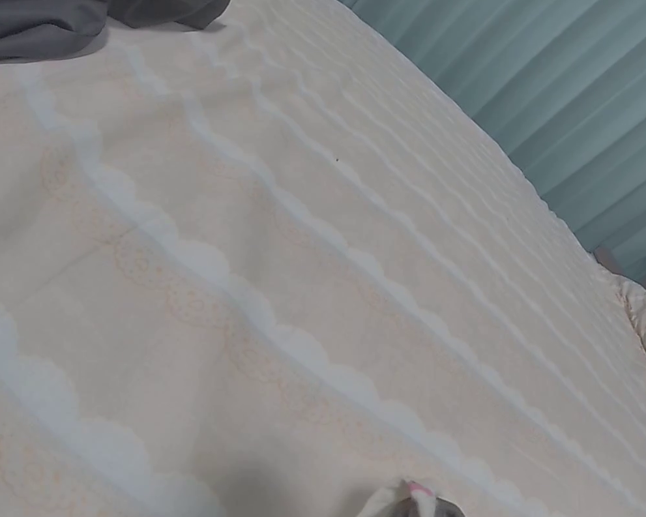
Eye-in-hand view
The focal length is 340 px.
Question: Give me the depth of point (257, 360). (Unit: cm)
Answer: 13.0cm

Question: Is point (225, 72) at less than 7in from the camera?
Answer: No

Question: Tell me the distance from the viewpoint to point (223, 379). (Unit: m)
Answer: 0.118m

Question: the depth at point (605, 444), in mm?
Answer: 222mm

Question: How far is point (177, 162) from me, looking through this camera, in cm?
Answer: 17.9cm

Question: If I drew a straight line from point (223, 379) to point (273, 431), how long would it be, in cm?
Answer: 2.6cm

